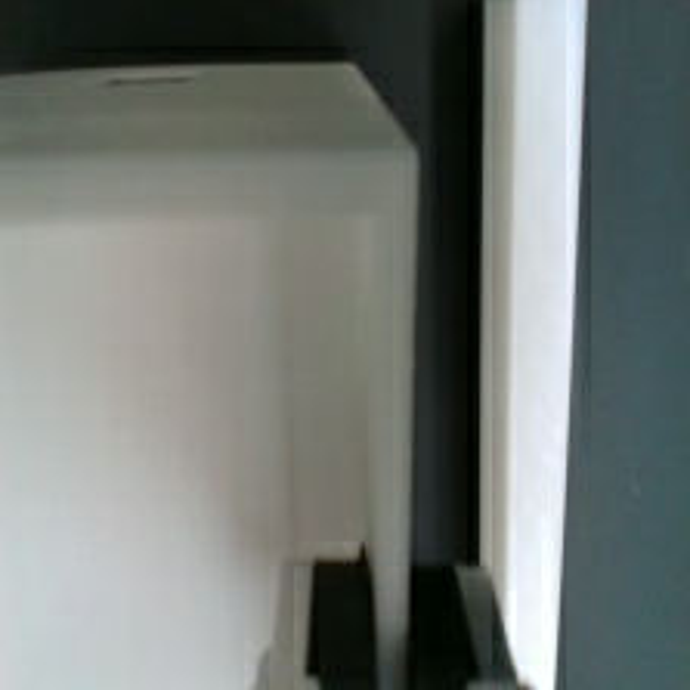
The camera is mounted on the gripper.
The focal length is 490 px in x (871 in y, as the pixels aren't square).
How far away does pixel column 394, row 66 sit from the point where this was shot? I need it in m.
Somewhere near 0.169 metres.
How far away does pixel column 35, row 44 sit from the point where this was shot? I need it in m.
Somewhere near 0.163 metres.
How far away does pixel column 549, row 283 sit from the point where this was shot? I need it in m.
Somewhere near 0.159 metres.
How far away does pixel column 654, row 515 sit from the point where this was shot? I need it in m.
Somewhere near 0.207 metres.
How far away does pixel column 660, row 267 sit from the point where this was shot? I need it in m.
Somewhere near 0.186 metres.
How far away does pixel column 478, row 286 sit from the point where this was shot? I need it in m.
Somewhere near 0.183 metres.
